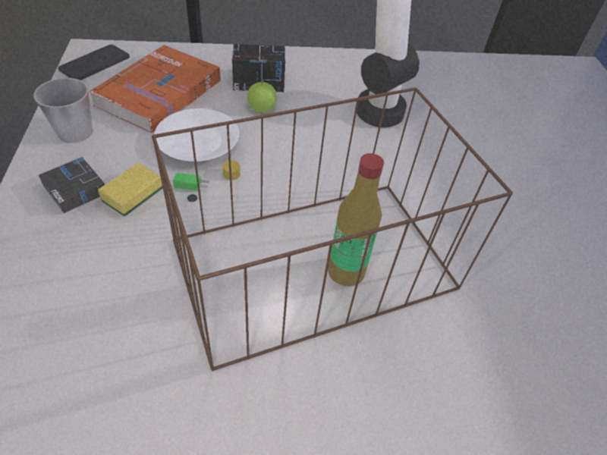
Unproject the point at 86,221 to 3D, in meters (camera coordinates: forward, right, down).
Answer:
(0.811, -0.358, -0.011)

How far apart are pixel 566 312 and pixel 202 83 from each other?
2.663ft

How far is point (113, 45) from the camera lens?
115.2 centimetres

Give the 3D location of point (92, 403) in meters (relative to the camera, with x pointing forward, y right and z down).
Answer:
(0.618, -0.265, 0.222)

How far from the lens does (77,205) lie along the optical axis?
0.826 m

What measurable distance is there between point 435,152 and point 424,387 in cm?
50.2

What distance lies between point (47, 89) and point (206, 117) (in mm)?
290

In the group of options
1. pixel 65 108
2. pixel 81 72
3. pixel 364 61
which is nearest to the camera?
pixel 65 108

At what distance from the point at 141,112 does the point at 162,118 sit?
0.043 m

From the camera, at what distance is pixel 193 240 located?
2.623 ft

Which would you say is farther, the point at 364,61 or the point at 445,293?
the point at 364,61

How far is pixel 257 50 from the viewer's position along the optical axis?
1.055 m

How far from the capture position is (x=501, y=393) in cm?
66.6

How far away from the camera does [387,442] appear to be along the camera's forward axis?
61.3 cm

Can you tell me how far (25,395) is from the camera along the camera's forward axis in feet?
2.031

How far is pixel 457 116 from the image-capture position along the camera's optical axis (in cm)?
107.7

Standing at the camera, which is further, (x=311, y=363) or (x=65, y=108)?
(x=65, y=108)
